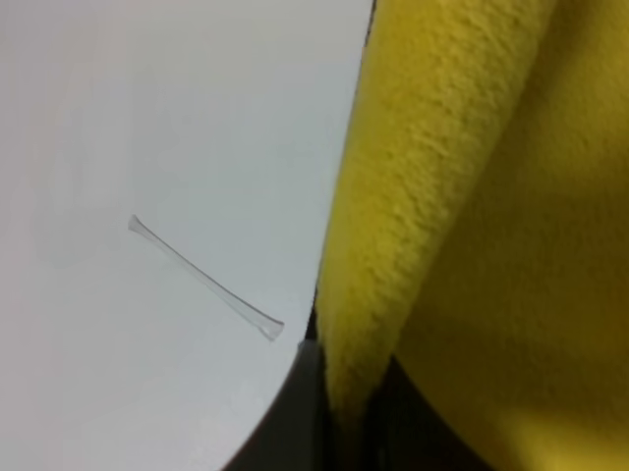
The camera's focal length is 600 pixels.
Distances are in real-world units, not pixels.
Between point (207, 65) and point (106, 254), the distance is 9.5 cm.
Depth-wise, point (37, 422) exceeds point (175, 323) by 4.1 cm.
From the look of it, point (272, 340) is 22.1 cm from the camera.
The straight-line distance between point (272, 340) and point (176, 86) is 11.1 cm.
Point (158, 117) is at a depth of 25.0 cm.
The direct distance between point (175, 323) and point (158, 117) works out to 8.6 cm.
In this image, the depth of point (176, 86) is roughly 24.6 cm.
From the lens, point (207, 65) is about 23.8 cm away.
